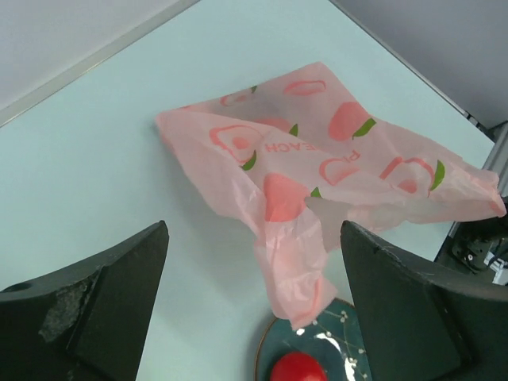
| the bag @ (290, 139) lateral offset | Right 4.9 centimetres. |
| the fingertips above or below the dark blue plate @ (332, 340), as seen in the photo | Above. |
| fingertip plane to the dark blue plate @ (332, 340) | 3.8 centimetres. |
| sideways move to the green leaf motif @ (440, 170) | Right 23.7 centimetres. |
